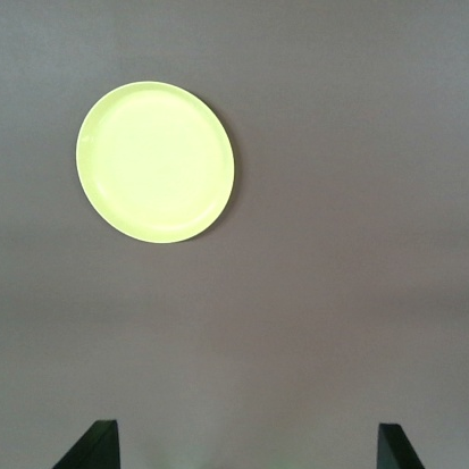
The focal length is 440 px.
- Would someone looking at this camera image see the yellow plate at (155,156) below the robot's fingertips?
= no
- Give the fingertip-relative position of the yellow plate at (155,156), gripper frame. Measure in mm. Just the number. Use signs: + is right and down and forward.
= (-138, -158, +383)
